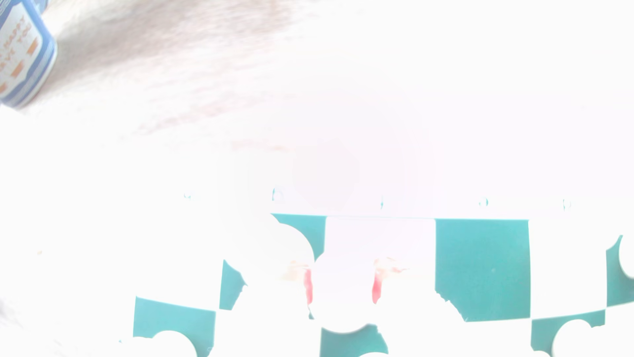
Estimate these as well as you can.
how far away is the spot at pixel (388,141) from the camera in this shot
Looks like 15.5cm.
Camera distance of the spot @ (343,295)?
Maybe 13.4cm.
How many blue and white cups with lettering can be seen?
Just one
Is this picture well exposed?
No, it is heavily overexposed, with much of the scene washed out to white.
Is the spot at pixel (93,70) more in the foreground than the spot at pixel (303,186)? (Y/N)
N
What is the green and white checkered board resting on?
A pale tabletop
